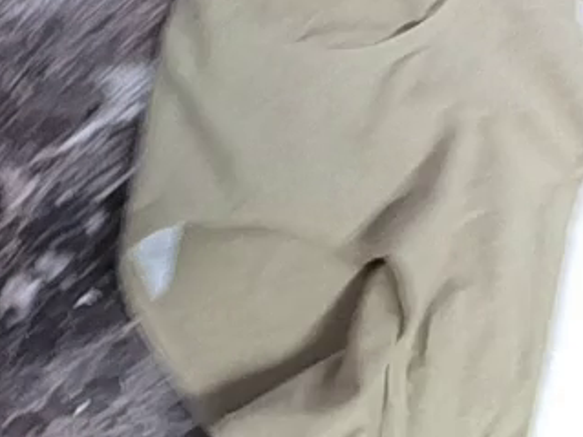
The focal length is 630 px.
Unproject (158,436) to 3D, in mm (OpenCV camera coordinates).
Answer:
(-44, 71, 193)

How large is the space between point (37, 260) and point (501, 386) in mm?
185

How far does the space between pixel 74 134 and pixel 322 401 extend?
0.126m

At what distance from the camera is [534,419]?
246 millimetres

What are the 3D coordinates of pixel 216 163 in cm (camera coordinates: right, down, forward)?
(-2.6, -1.9, 22.0)

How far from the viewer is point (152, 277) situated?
0.670ft

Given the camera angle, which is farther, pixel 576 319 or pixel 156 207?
pixel 576 319

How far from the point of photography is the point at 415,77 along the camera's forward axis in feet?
0.850

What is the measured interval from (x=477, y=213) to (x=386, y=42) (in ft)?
0.267

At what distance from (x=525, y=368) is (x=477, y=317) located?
34 mm

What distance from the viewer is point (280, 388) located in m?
0.210

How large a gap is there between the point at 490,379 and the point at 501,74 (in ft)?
0.456

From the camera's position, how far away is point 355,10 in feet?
0.839

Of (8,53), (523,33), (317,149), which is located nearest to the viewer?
(8,53)

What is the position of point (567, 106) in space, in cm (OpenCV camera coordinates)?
(13.8, -5.6, 29.0)

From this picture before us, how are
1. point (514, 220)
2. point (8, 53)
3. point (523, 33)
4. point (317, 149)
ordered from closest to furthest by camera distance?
point (8, 53) < point (317, 149) < point (514, 220) < point (523, 33)

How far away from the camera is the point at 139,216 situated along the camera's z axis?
0.678ft

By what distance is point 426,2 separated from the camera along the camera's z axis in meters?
0.271

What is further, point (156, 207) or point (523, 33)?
point (523, 33)

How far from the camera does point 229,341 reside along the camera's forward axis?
0.684ft

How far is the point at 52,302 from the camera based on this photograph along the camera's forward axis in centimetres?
19.1

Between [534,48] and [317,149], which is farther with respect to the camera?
[534,48]

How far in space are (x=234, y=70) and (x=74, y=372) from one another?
0.122 meters
